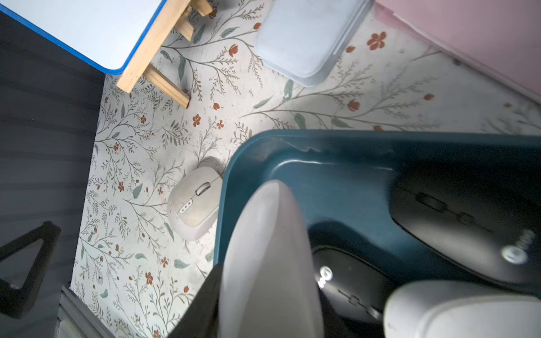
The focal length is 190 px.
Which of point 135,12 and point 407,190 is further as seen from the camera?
point 135,12

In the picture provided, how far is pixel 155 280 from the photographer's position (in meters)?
0.30

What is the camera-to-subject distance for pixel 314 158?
0.641ft

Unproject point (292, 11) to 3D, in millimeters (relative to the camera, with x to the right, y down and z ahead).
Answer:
(31, -146, 192)

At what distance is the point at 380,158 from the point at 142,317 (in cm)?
40.1

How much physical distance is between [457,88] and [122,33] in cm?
31.0

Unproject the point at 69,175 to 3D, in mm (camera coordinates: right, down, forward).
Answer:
(-410, 20, 403)

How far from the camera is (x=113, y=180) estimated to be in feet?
1.20

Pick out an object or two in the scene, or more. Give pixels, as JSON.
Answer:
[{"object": "white mouse", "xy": [268, 257]}]

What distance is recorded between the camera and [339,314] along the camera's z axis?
155 mm

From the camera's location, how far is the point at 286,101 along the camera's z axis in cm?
22.1

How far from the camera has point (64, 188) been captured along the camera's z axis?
0.40 meters

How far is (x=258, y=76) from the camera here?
0.788ft

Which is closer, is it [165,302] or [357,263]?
[357,263]

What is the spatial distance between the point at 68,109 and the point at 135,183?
22.9cm

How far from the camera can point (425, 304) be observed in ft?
0.40

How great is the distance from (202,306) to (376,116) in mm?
194

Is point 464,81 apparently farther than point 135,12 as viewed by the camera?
No
